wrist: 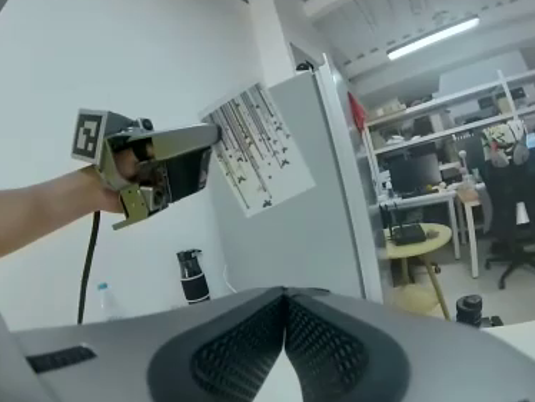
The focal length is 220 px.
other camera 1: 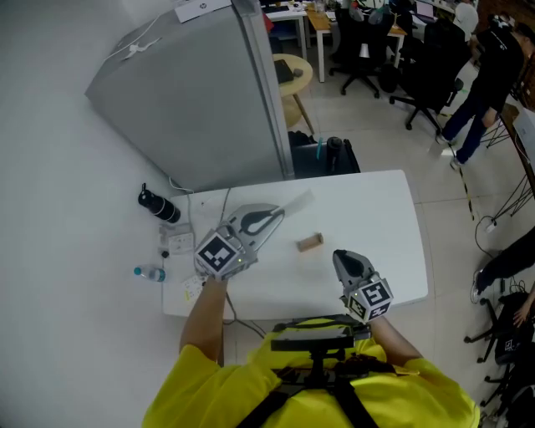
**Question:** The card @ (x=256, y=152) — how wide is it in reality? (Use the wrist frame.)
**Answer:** about 0.087 m

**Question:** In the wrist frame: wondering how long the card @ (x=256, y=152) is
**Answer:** about 0.130 m

